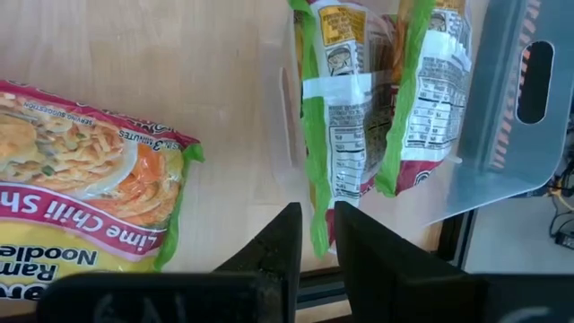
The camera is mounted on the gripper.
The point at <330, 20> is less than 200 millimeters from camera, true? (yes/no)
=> Yes.
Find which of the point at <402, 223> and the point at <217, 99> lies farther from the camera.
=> I think the point at <402, 223>.
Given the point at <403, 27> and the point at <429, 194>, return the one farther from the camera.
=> The point at <429, 194>, it's more distant.
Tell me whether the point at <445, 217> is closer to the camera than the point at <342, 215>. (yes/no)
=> No.
